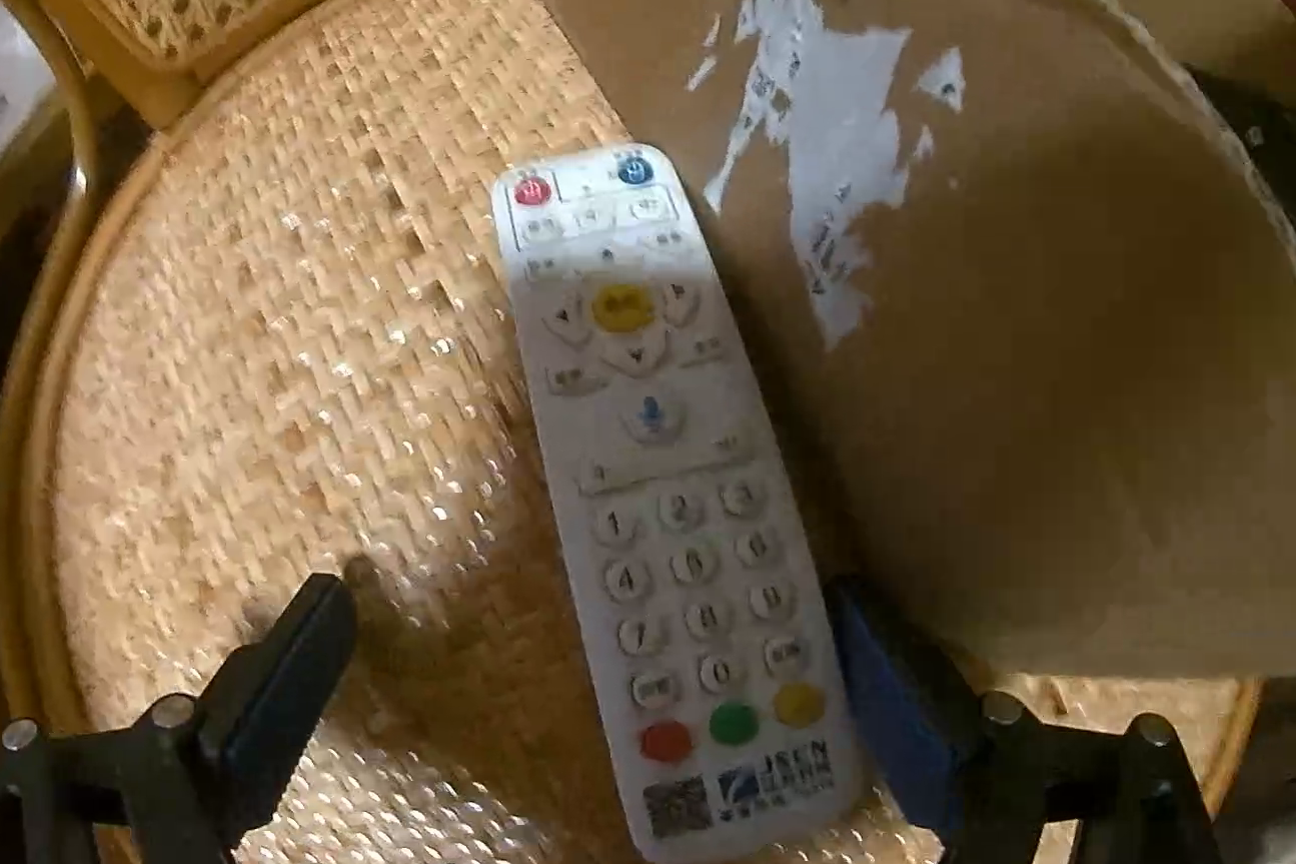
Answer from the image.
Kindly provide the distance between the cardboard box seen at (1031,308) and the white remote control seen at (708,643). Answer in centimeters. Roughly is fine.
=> About 7 cm apart.
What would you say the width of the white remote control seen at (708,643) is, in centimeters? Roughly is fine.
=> Best guess: 4 cm.
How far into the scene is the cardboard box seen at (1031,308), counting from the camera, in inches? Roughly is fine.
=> It's roughly 2 in from the lens.
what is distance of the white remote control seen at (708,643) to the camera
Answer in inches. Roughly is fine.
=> I'd estimate 4 in.
